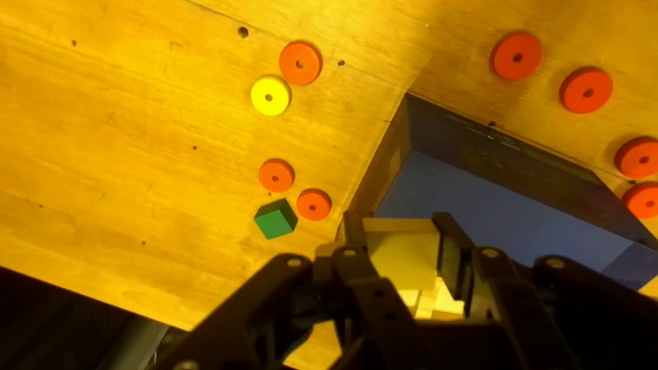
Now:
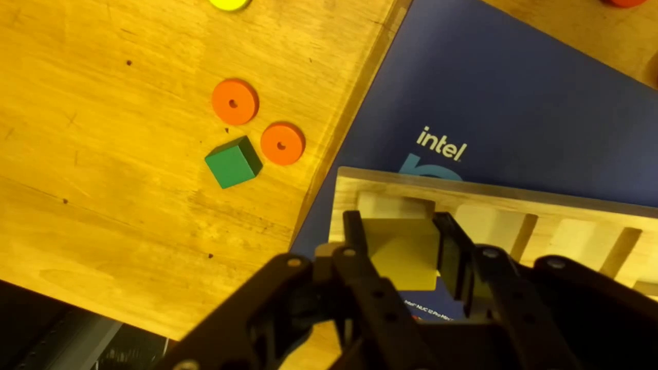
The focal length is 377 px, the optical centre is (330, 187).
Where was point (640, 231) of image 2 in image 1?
hidden
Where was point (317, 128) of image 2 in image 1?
[341, 193]
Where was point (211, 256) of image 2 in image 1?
hidden
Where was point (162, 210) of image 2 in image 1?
[219, 250]
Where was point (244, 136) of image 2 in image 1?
[283, 199]
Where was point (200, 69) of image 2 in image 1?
[249, 152]
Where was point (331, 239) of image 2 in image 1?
hidden
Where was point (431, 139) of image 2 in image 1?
hidden
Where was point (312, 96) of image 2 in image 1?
[336, 171]
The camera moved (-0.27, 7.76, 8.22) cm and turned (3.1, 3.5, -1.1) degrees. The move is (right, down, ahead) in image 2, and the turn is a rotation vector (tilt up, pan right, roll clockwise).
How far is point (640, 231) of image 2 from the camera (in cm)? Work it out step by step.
Match in image 1: hidden, so can't triangulate
Depth ≈ 18.7 cm
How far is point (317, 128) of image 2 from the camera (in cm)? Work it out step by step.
Match in image 1: (341, 193)
Lens distortion: small
Corrected for the turn = (341, 193) rotated by (-3.1, -3.5, 1.1) degrees = (318, 213)
Disparity in y = 213 - 128 = 85 px
Pixels from centre = 213 - 187 = 26 px
Depth = (focal length · move down - pixels from centre · move ahead) / disparity = (377 · 7.76 - 26 · 8.22) / 85 = (2925.52 - 213.72) / 85 = 2711.8 / 85 = 31.9 cm
